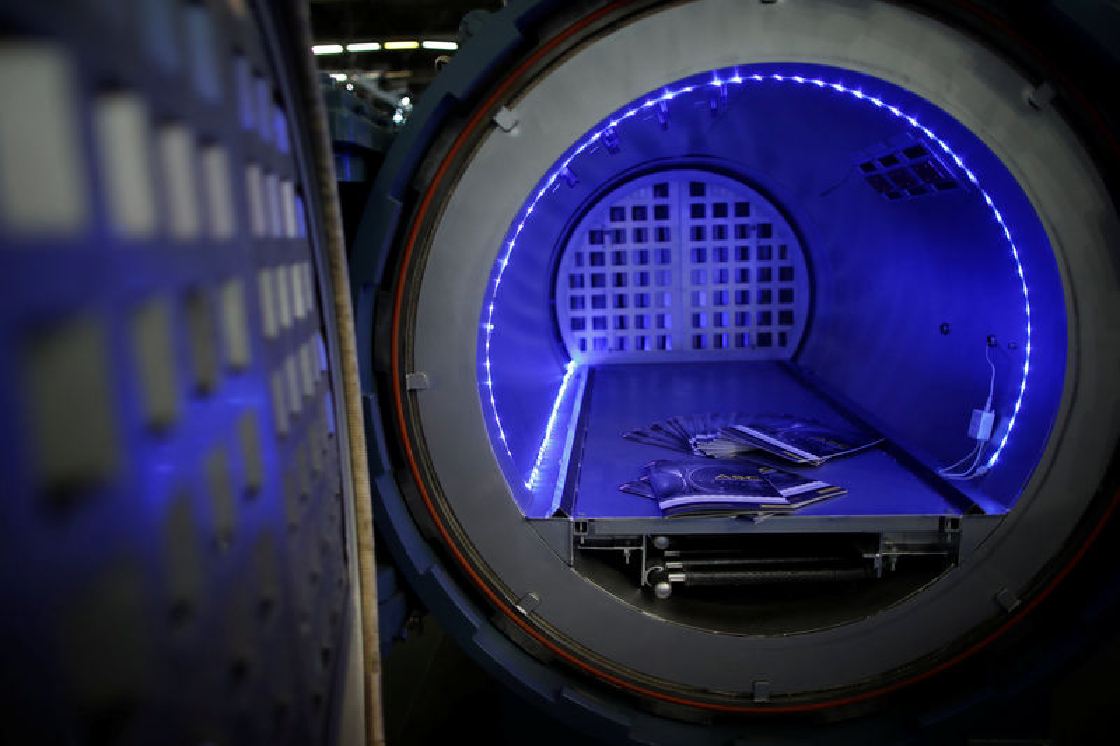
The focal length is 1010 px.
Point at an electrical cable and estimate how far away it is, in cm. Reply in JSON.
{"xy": [979, 442], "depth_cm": 224.0}
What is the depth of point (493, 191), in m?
1.925
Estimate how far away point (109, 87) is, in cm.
96.7
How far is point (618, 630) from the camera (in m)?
2.046
